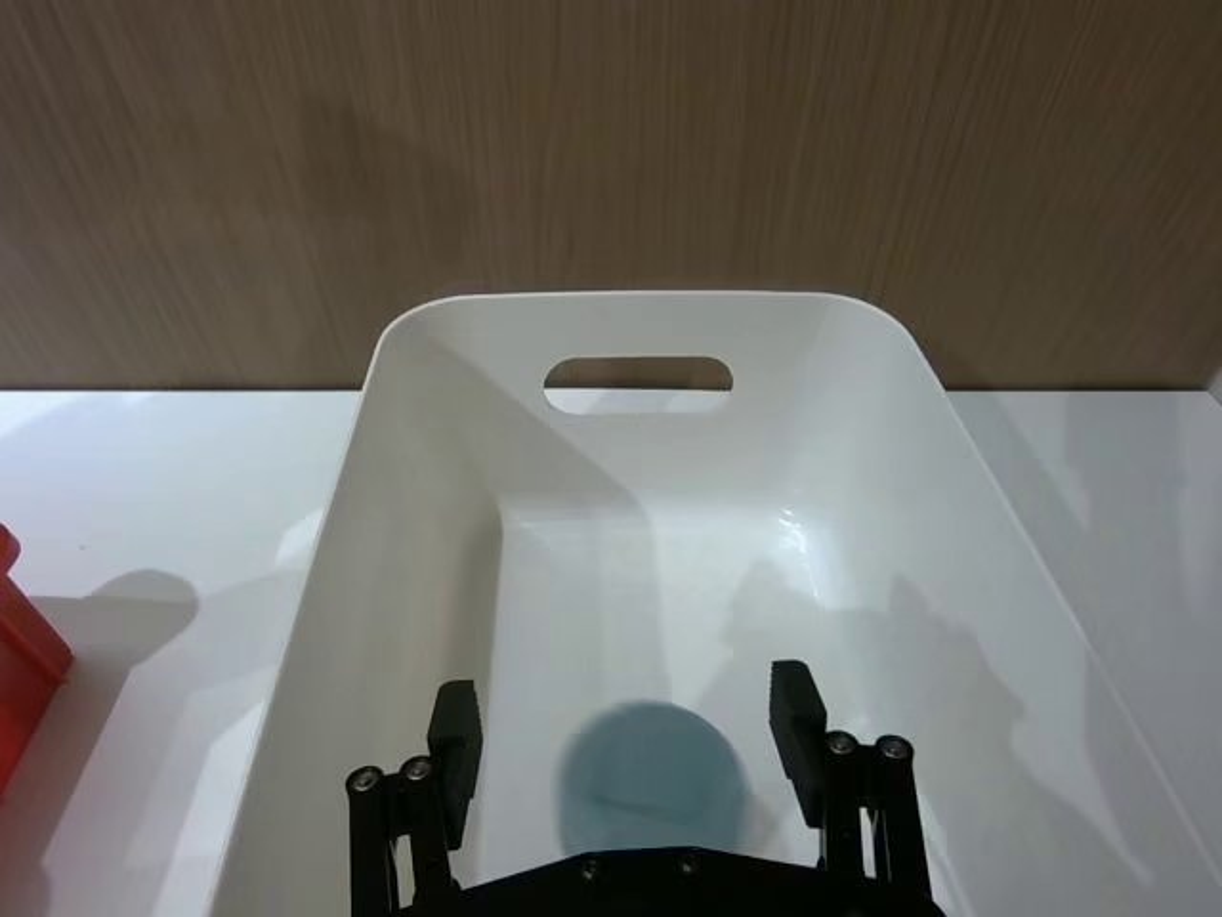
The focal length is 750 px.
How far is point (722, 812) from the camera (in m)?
0.272
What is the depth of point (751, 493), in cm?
35.5
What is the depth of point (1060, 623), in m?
0.191
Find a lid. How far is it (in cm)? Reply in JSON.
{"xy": [648, 782], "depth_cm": 27.7}
